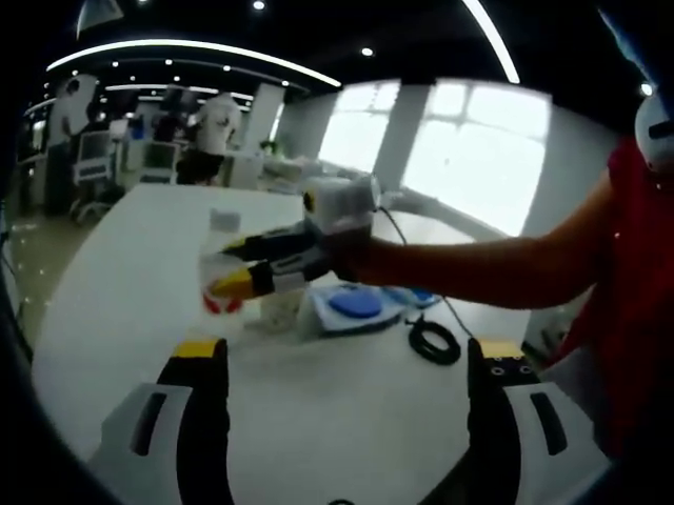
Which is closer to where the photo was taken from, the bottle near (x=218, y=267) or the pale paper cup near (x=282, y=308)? The bottle is nearer the lens.
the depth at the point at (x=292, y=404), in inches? Around 7.8 inches.
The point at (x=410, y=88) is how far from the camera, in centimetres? Close to 271.5 centimetres.
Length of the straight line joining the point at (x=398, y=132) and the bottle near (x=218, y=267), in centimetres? Close to 339.3 centimetres.
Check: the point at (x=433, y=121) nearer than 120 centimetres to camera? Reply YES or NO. NO
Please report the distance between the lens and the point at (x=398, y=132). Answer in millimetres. Estimated at 2967 millimetres.
